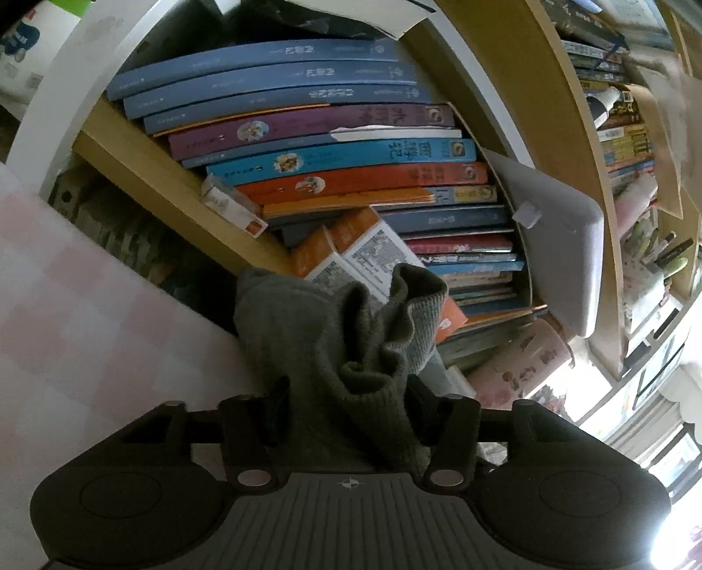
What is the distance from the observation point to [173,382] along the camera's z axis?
0.137 meters

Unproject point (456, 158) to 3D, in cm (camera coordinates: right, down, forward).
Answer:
(9.3, -12.8, 26.2)

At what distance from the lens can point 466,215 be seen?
0.303 metres

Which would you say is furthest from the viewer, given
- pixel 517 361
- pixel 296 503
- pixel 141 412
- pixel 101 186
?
pixel 517 361

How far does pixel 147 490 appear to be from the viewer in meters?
0.049

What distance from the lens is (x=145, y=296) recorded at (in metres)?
0.156

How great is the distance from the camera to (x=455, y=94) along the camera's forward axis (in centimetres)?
32.3

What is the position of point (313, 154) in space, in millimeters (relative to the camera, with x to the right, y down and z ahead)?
(-29, -113, 232)

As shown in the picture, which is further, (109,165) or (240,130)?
(240,130)

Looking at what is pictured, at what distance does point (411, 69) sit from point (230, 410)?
0.268 metres

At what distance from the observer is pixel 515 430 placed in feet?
0.238

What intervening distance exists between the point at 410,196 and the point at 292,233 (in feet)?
0.325

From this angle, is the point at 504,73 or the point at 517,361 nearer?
the point at 504,73

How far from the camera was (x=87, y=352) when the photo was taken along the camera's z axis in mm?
104

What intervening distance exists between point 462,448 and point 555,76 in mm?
275

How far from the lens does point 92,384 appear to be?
0.320 ft

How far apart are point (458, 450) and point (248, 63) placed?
0.255 meters
